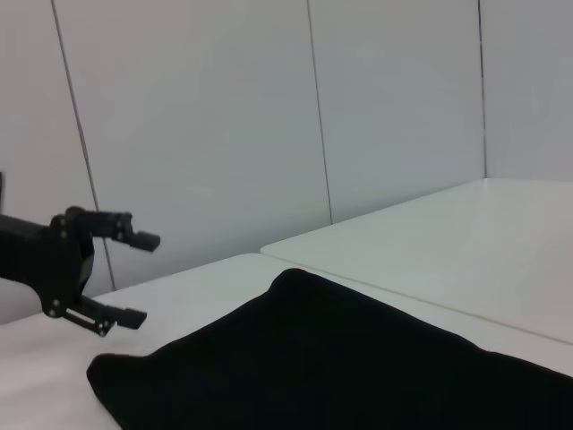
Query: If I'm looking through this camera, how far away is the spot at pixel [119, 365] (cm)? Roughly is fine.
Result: About 49 centimetres.
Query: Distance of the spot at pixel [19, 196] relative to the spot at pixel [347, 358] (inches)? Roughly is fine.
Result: Close to 20 inches.
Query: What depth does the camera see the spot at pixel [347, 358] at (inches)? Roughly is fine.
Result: Close to 18 inches.
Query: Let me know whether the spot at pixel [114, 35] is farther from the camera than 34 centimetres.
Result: Yes.
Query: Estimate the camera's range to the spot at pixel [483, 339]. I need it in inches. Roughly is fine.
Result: About 19 inches from the camera.
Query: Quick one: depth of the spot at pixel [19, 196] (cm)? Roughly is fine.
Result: The depth is 73 centimetres.
